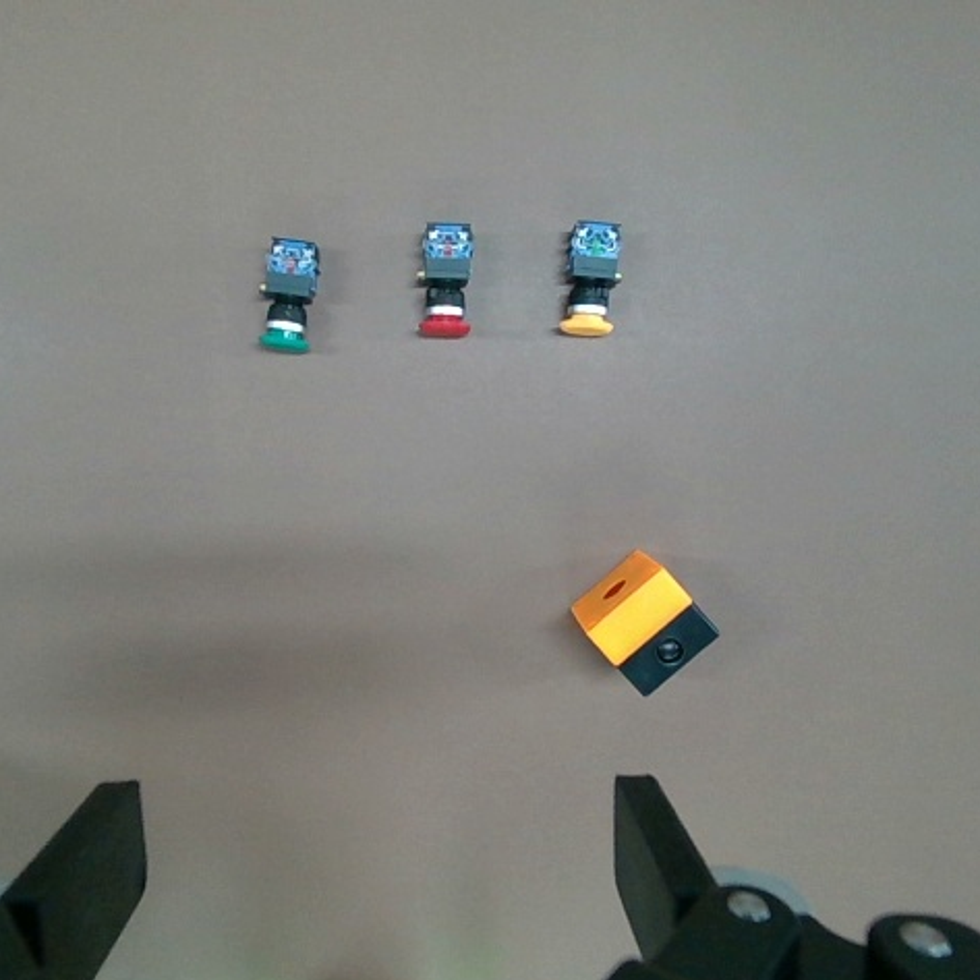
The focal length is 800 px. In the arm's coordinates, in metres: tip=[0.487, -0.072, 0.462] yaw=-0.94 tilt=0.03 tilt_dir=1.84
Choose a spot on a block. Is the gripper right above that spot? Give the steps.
Block: at (645, 622)
Spot straight below the gripper: (430, 514)
Offset right in the picture ≈ 0.151 m
Offset up in the picture ≈ -0.069 m
Picture right, in the arm's axes = (cos(yaw), sin(yaw)) = (cos(-0.94), sin(-0.94)) = (0.590, -0.808)
Picture up, in the arm's axes = (-sin(yaw), cos(yaw)) = (0.808, 0.590)
Move = offset right × picture right + offset up × picture up = 0.151 × (0.590, -0.808) + (-0.069) × (0.808, 0.590) = (0.033, -0.163) m
Target = tip + move = (0.487, -0.072) + (0.033, -0.163) = (0.520, -0.235) m
Length of the move = √(0.033² + (-0.163)²) = 0.166 m
Lined up (within 0.02 m)? 0.166 ≥ 0.02, so no
